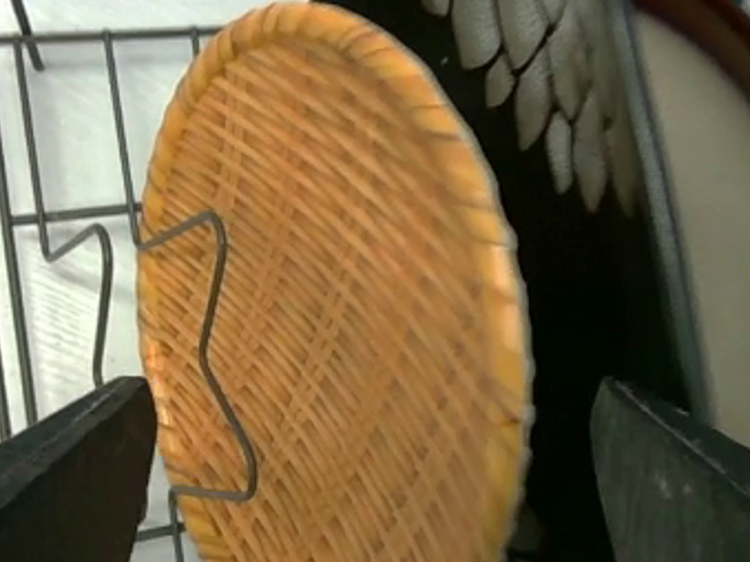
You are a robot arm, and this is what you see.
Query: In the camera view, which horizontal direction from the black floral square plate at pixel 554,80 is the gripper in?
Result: left
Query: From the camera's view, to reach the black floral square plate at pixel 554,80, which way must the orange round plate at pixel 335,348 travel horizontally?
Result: right
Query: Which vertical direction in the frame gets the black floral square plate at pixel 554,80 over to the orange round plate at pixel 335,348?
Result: down
